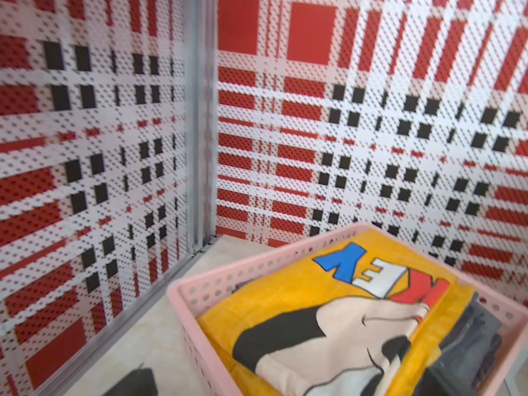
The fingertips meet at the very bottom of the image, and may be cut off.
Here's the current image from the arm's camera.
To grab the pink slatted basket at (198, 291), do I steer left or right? Left
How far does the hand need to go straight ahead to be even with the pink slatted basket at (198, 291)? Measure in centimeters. 18.9 cm
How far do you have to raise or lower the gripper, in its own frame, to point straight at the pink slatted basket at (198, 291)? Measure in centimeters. 12.2 cm down
